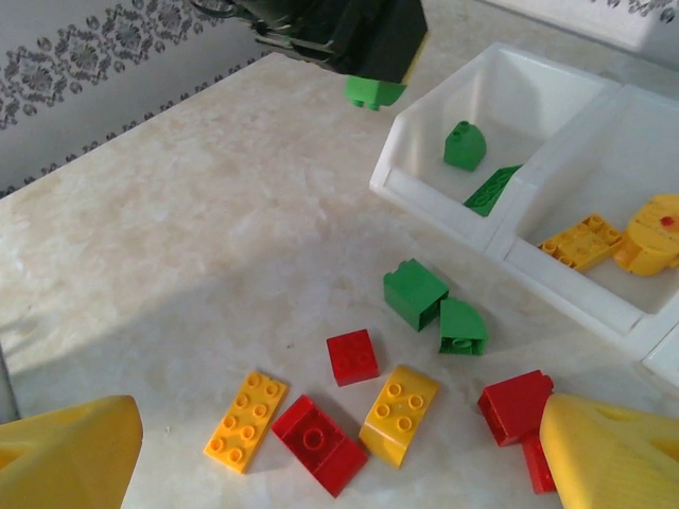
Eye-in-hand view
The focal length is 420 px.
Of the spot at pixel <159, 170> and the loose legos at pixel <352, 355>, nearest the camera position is the loose legos at pixel <352, 355>.
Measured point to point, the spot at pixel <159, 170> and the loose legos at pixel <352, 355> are 32.4 centimetres apart.
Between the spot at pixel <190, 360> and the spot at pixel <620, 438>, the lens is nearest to the spot at pixel <620, 438>.
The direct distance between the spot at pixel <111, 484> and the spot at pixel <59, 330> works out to 34.9 centimetres.
